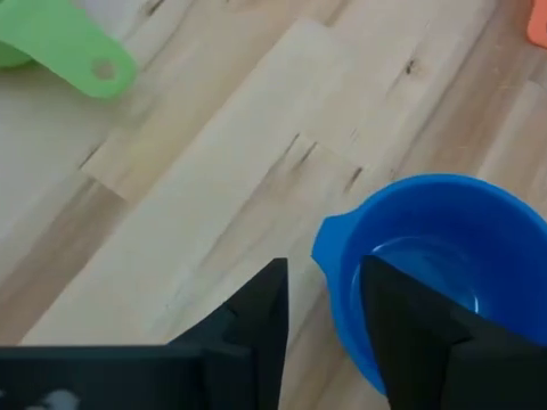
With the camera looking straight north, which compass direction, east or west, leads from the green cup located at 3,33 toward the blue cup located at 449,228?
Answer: east
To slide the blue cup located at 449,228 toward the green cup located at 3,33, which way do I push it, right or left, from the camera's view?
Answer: left
